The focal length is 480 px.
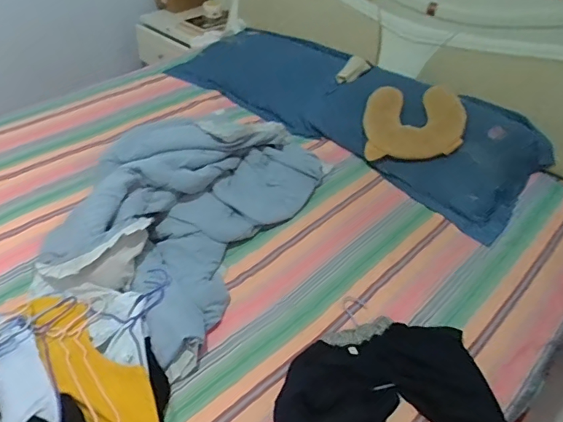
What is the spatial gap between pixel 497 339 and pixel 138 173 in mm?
1051

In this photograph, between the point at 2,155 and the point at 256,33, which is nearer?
the point at 2,155

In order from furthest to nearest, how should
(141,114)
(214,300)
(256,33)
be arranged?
(256,33) → (141,114) → (214,300)

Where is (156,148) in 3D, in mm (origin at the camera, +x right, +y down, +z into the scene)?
(-344, -174, 1313)

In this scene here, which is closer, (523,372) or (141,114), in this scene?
(523,372)

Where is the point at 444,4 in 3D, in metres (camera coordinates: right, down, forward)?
(0.740, -0.939, 2.210)

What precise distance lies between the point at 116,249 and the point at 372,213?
2.081 ft

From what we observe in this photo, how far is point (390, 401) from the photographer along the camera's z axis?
38.39 inches

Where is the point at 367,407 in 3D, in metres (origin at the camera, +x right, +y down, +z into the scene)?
(0.171, 0.391, 0.964)

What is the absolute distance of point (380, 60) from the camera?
2305 mm

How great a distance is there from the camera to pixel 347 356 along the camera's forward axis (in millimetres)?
1026

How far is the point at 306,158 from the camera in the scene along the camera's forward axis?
155.3 centimetres

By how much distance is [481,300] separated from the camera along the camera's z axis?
1360 mm

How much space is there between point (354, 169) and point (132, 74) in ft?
3.794

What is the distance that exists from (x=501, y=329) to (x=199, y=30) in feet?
6.689

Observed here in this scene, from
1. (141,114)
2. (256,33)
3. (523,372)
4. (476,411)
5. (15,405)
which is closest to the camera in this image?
(15,405)

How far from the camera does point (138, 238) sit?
43.37 inches

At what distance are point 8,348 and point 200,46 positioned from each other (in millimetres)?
1807

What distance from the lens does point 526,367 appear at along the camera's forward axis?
1.303 m

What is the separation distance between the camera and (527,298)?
4.547ft

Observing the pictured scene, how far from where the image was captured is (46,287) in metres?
1.072

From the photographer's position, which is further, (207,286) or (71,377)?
(207,286)

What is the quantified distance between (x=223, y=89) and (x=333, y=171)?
27.10 inches
